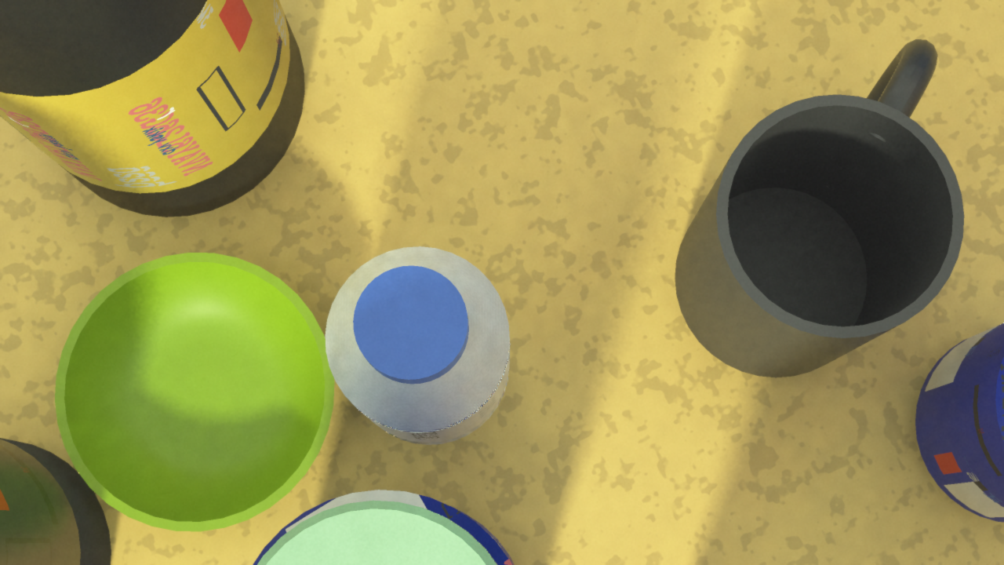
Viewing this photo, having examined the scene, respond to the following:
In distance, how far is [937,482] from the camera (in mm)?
536

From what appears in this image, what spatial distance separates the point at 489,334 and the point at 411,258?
3.1cm

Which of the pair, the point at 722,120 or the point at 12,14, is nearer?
the point at 12,14

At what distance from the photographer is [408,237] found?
1.827 ft

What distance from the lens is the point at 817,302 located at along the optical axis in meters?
0.549

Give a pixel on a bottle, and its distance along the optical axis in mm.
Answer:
(420,344), 439 mm

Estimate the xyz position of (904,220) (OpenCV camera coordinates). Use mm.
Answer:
(118, -18, 494)

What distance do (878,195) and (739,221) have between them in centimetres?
5.9

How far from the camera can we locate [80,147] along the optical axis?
0.458 meters

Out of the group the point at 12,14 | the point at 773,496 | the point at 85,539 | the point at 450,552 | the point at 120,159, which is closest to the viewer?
the point at 12,14

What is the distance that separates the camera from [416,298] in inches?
17.35

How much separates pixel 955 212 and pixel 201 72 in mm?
201

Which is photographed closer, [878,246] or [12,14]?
[12,14]

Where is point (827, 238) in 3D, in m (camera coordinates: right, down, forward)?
(0.107, -0.015, 0.552)

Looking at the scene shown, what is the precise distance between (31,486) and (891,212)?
262mm

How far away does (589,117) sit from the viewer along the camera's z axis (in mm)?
563

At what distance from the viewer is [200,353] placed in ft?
1.796

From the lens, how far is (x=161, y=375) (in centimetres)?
54.6
